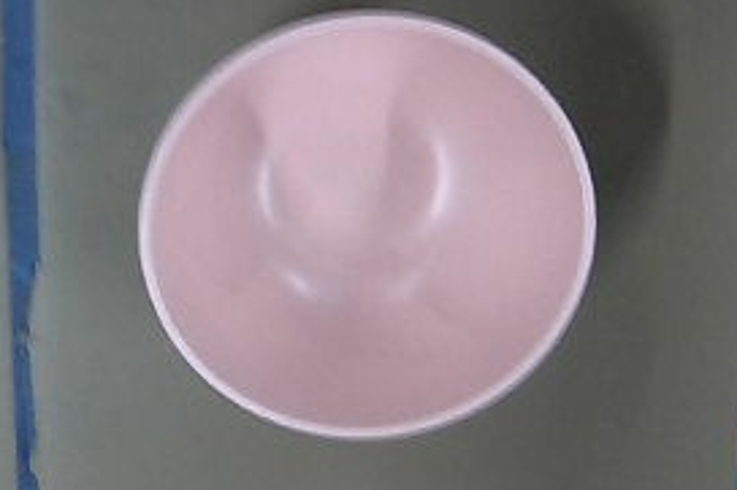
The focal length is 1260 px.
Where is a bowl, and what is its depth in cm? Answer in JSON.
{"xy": [367, 193], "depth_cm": 38.4}
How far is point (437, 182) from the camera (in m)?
0.380
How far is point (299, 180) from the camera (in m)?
0.385
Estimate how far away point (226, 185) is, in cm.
37.5
